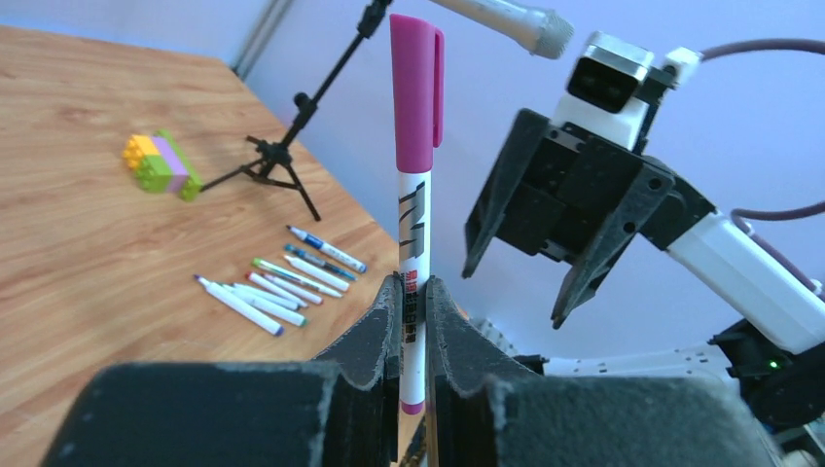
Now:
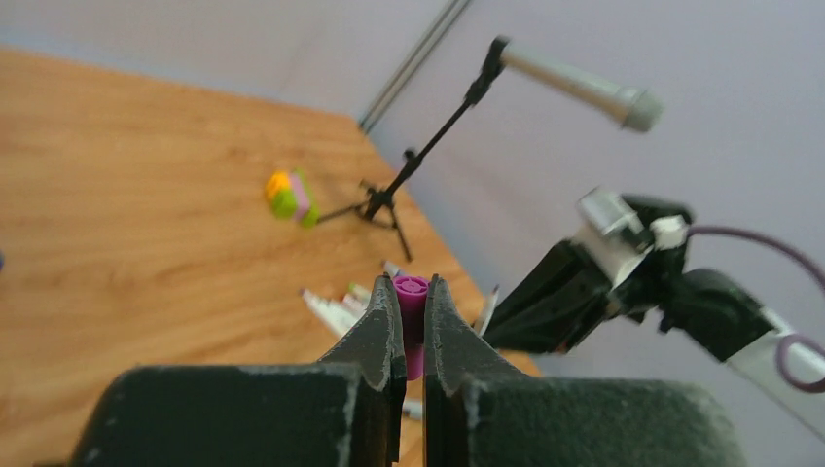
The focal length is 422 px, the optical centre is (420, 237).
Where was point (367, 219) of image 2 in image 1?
[261, 180]
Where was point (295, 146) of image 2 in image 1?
[154, 100]
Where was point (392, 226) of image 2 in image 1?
[292, 185]
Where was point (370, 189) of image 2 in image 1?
[259, 144]
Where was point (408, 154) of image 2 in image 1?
[298, 99]
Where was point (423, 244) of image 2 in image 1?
[329, 201]
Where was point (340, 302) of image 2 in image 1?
[246, 280]
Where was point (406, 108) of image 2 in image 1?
[286, 46]
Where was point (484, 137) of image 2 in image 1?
[380, 75]
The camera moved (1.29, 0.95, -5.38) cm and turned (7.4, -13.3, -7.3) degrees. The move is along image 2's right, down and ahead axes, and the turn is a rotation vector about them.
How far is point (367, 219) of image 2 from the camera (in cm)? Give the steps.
Same point in image 1: (261, 180)
Lens distortion: small
Without the rotation = (261, 180) rotated by (-7.4, 13.3, 7.3) degrees = (371, 224)
Shift in y = 224 − 219 = 5 px, too small to triangulate
Depth ≈ 72.8 cm
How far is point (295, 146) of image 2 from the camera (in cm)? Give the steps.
Same point in image 1: (154, 100)
Lens distortion: small
Without the rotation = (154, 100) rotated by (-7.4, 13.3, 7.3) degrees = (295, 146)
Shift in x = 295 − 295 = 0 px, too small to triangulate
Depth ≈ 74.9 cm
